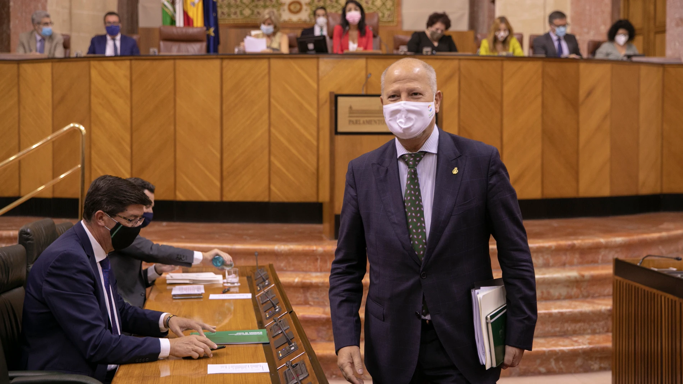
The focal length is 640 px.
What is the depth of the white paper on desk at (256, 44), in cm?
662.9
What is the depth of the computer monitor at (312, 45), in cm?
617.6
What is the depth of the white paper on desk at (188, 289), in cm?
284.3
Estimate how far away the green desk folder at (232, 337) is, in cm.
214.5
